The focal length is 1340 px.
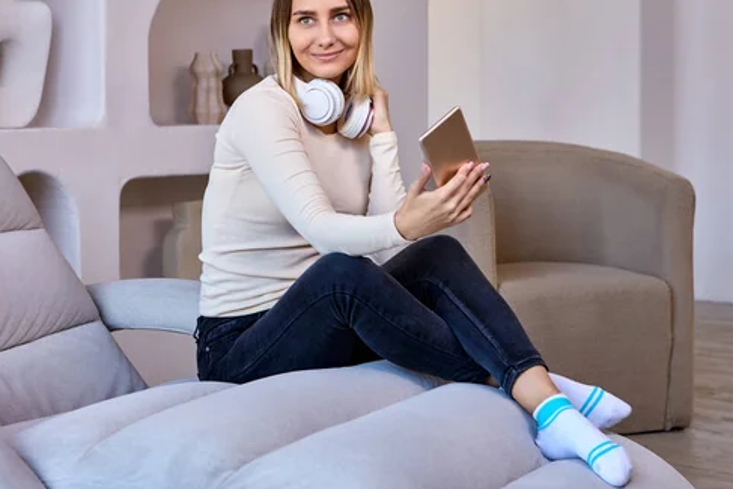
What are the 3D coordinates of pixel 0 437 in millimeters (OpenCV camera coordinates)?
(-562, 296, 2078)

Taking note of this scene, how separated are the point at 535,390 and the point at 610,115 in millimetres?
3716

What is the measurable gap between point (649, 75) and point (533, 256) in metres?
2.05

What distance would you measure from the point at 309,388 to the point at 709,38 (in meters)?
4.13

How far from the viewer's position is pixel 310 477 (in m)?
1.85

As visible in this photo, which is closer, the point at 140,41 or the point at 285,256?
the point at 285,256

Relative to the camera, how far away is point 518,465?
2.10m

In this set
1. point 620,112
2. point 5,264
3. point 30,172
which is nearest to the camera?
point 5,264

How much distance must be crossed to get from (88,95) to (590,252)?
150 cm

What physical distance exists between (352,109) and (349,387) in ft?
2.06

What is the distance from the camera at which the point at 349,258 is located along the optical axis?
2357 millimetres

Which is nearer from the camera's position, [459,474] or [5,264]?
[459,474]

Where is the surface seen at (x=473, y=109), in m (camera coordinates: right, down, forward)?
(0.51, -0.64, 6.35)

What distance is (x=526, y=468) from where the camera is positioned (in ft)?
6.92

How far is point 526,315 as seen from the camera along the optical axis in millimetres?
3542

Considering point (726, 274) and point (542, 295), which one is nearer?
point (542, 295)

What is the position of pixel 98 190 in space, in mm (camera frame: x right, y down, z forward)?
(-713, -144, 3585)

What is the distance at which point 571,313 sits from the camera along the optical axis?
3.60 meters

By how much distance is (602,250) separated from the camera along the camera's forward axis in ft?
12.8

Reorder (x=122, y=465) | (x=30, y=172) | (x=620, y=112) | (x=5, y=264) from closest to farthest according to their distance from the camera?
(x=122, y=465) → (x=5, y=264) → (x=30, y=172) → (x=620, y=112)

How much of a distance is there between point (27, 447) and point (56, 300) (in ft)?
1.96

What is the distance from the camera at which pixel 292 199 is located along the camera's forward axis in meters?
2.41

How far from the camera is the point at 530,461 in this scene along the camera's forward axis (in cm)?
213
